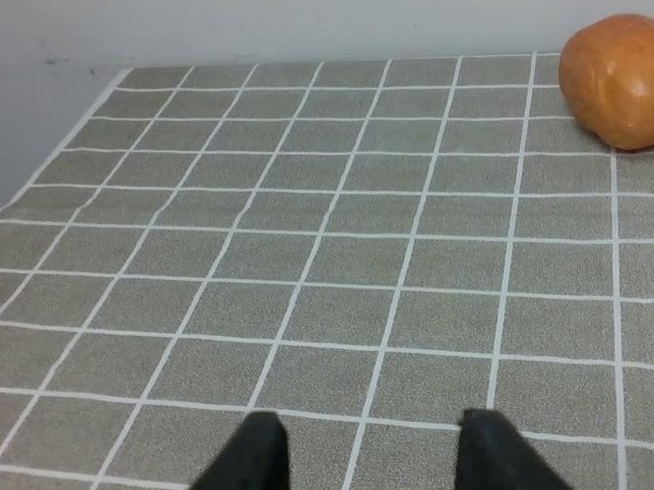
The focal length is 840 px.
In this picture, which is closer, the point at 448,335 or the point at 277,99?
the point at 448,335

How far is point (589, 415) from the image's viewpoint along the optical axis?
0.969 ft

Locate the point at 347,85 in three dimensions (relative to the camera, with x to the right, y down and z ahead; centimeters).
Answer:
(1.2, -9.8, 51.8)

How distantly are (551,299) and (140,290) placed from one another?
7.10 inches

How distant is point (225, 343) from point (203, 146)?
0.166 metres

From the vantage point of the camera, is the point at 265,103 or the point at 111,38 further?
the point at 111,38

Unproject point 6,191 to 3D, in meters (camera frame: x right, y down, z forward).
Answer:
(-0.259, -0.043, 0.694)

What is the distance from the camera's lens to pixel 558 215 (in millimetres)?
390

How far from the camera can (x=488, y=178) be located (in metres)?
0.421

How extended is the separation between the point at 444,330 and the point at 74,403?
148 mm

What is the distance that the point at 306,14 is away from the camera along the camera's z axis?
1.814 ft

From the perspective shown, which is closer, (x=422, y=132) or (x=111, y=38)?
(x=422, y=132)

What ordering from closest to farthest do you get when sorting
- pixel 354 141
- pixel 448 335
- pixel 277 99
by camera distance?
pixel 448 335
pixel 354 141
pixel 277 99

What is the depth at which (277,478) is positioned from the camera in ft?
0.328

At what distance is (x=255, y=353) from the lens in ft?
1.121

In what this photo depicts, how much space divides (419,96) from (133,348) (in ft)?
0.776

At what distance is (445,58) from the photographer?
53.1 cm

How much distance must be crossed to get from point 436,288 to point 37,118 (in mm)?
401

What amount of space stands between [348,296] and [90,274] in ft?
0.407

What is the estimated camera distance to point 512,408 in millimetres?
302

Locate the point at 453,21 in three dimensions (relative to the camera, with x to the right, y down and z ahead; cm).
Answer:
(8.1, -14.3, 53.7)

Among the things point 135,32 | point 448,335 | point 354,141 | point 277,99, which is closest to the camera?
point 448,335

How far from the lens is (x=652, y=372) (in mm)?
307
